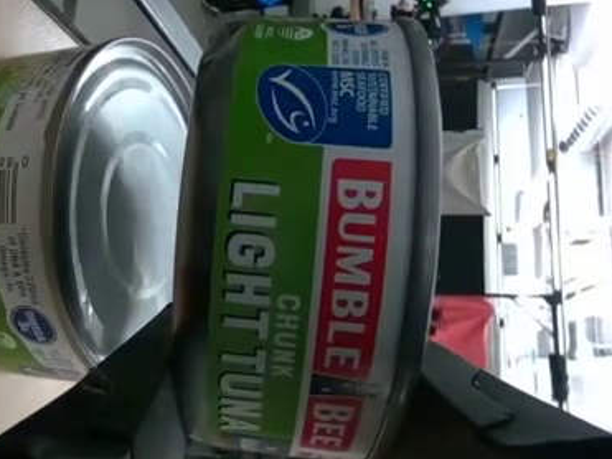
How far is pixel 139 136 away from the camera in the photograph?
0.396 ft

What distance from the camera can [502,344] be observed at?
12.812 feet

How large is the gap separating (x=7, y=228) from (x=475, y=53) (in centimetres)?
455.3

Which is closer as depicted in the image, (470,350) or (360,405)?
(360,405)

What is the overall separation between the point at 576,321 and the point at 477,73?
6.439ft

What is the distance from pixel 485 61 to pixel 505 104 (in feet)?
1.168

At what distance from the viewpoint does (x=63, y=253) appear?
9.3 cm

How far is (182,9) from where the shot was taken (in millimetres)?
2612

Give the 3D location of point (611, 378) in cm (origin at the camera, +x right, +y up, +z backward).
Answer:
(198.7, -98.7, -382.4)

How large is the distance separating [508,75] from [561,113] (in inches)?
18.31

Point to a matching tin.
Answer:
(32, 217)

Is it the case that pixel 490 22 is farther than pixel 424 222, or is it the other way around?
pixel 490 22

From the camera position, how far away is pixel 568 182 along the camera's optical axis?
162.45 inches

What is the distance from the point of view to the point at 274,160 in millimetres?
75

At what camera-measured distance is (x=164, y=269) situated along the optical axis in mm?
129

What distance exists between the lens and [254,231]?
0.075 metres

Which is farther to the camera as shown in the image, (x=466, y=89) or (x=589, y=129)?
(x=466, y=89)

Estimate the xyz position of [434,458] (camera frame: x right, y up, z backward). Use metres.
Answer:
(0.016, -0.029, -0.071)
